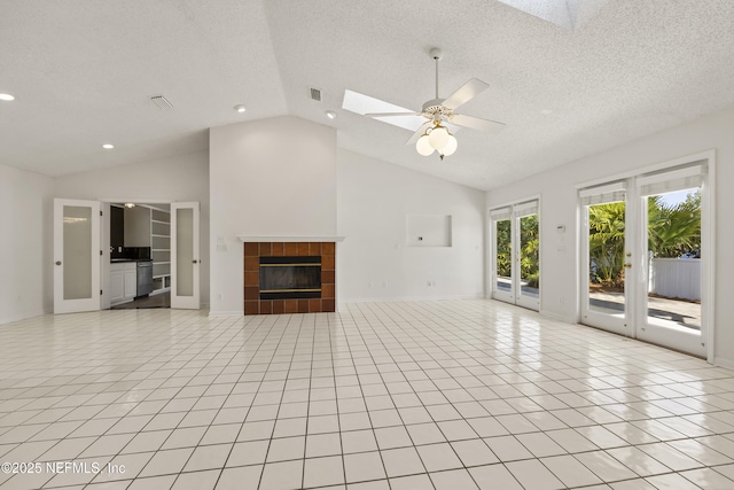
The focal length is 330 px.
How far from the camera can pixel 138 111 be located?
4.57 m

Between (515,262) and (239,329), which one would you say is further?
(515,262)

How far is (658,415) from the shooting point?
90.8 inches

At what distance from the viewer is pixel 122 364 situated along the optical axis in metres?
3.37

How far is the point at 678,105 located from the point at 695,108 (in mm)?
173

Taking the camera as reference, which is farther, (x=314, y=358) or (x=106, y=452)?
(x=314, y=358)

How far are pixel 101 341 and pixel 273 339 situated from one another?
2.17 m

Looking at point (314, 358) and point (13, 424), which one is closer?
point (13, 424)

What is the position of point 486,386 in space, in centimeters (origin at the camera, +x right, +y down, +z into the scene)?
(103, 121, 280)

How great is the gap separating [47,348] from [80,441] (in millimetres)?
2767

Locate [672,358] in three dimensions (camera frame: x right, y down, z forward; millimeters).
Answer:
(3262, 1212, 3494)

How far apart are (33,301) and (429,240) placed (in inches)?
300

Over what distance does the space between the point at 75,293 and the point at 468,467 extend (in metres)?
7.40

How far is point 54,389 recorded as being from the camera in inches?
109

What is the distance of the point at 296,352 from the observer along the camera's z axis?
147 inches

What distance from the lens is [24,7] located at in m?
2.56

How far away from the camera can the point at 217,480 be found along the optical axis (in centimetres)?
168

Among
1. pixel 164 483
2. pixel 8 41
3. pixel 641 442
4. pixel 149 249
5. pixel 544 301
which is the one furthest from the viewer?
pixel 149 249

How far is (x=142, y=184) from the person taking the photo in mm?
6477

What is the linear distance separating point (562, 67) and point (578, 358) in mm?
2960

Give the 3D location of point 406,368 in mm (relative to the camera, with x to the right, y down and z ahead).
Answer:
(389, 1219, 3223)

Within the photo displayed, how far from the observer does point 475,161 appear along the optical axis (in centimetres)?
605

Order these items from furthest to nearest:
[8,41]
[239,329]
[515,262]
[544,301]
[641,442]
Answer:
[515,262] > [544,301] > [239,329] > [8,41] > [641,442]
